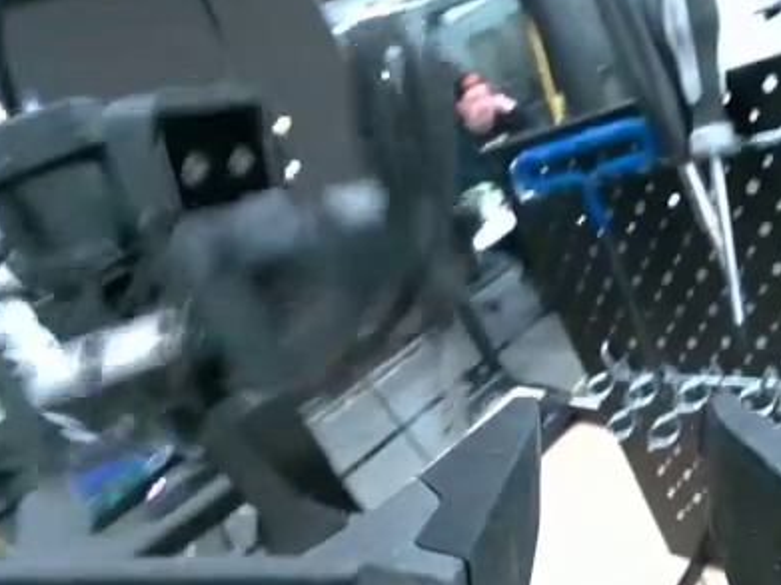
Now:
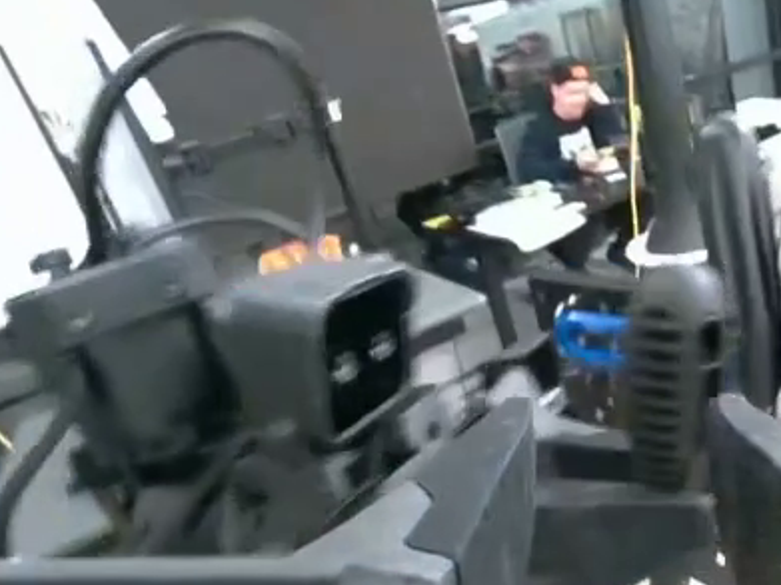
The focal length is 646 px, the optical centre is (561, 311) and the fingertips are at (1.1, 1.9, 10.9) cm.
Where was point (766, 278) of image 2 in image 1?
[660, 52]
